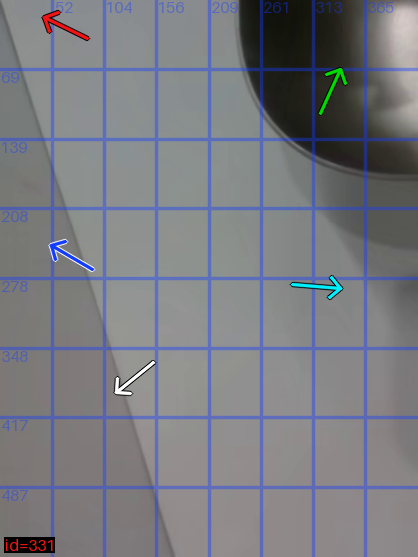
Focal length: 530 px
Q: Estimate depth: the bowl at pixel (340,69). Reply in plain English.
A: 292 millimeters.
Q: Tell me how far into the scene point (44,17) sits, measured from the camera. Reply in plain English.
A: Roughly 600 millimeters.
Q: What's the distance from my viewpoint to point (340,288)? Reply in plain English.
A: The depth is 331 millimeters.
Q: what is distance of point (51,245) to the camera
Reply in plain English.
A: Approximately 502 millimeters.
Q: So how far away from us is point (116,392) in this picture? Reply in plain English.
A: It's roughly 460 millimeters from the lens.
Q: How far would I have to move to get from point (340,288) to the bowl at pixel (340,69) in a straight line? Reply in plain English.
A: ~126 millimeters
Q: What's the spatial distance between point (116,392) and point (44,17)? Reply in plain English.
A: About 430 millimeters apart.
